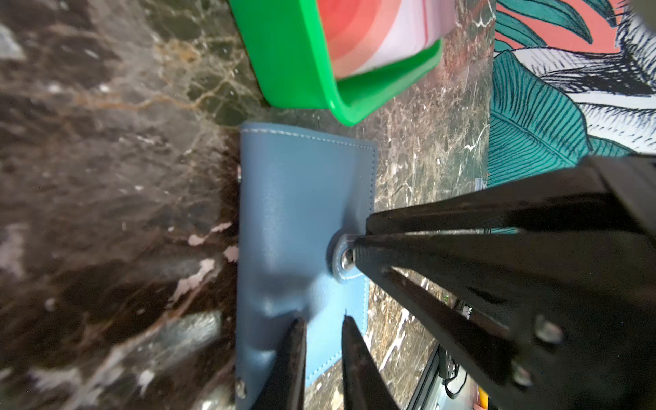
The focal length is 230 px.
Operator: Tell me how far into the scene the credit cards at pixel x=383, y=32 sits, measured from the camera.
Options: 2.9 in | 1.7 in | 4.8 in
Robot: 2.9 in
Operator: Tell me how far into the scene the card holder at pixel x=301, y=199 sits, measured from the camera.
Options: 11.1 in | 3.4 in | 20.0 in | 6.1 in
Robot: 3.4 in
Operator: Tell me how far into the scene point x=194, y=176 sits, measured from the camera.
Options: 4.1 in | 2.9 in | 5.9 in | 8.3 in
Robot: 2.9 in
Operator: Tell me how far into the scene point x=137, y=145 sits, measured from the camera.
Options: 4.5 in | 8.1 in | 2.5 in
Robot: 2.5 in
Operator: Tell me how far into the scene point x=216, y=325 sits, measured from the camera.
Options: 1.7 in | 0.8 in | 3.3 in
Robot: 3.3 in
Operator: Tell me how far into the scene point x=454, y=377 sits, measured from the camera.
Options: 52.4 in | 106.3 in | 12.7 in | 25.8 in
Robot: 12.7 in
